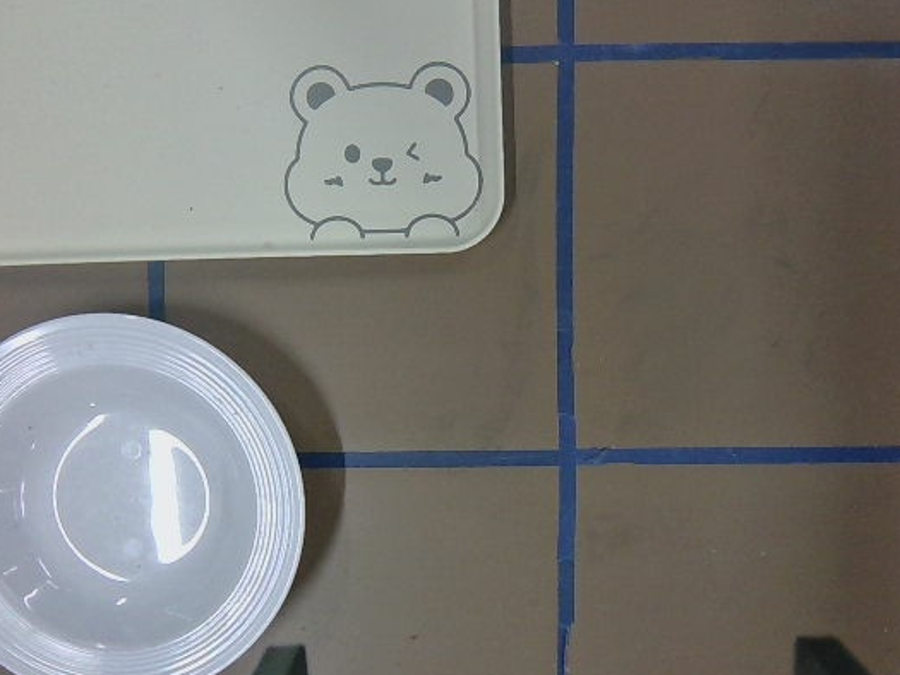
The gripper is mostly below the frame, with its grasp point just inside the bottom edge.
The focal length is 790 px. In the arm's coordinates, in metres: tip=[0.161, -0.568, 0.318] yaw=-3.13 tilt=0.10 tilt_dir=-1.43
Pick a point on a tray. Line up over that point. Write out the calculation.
Tray: at (158, 110)
Spot straight below the gripper: (517, 471)
Gap right in the image: about -0.207 m
Gap up in the image: about 0.218 m
Image right, in the arm's axes = (cos(yaw), sin(yaw)) = (cos(-3.13), sin(-3.13)) = (-1.000, -0.012)
Image up, in the arm's axes = (-sin(yaw), cos(yaw)) = (0.012, -1.000)
Move = gap right * image right + gap up * image up = -0.207 * (-1.000, -0.012) + 0.218 * (0.012, -1.000) = (0.210, -0.216) m
Goal = tip + move = (0.161, -0.568) + (0.210, -0.216) = (0.371, -0.784) m
Distance to move = sqrt(0.210^2 + (-0.216)^2) = 0.301 m
Lined up to begin with (within 0.02 m)? 0.301 >= 0.02, so no
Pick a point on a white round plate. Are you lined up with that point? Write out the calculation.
White round plate: at (119, 492)
Spot straight below the gripper: (517, 471)
Gap right in the image: about -0.240 m
Gap up in the image: about -0.008 m
Image right, in the arm's axes = (cos(yaw), sin(yaw)) = (cos(-3.13), sin(-3.13)) = (-1.000, -0.012)
Image up, in the arm's axes = (-sin(yaw), cos(yaw)) = (0.012, -1.000)
Move = gap right * image right + gap up * image up = -0.240 * (-1.000, -0.012) + (-0.008) * (0.012, -1.000) = (0.240, 0.011) m
Goal = tip + move = (0.161, -0.568) + (0.240, 0.011) = (0.401, -0.557) m
Distance to move = sqrt(0.240^2 + 0.011^2) = 0.240 m
Lined up (within 0.02 m)? 0.240 >= 0.02, so no
